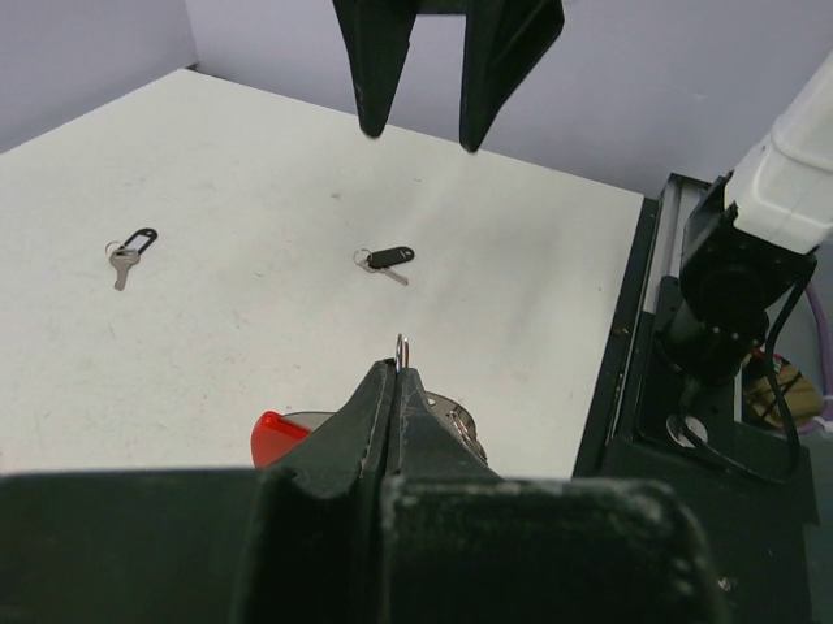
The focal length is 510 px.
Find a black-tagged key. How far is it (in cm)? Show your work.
Location: (385, 259)
Opposite edges: (368, 263), (413, 251)
Apparent span = √((413 - 368)² + (263 - 251)²) = 47 px
Actual span ≈ 4.7 cm
Distance from the camera = focal length × actual span / apparent span = 510 × 4.7 / 47 = 51.0 cm
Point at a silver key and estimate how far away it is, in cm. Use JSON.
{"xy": [122, 259], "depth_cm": 47.7}
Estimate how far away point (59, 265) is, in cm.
46.7
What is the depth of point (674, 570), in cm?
3.0
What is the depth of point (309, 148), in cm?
63.6
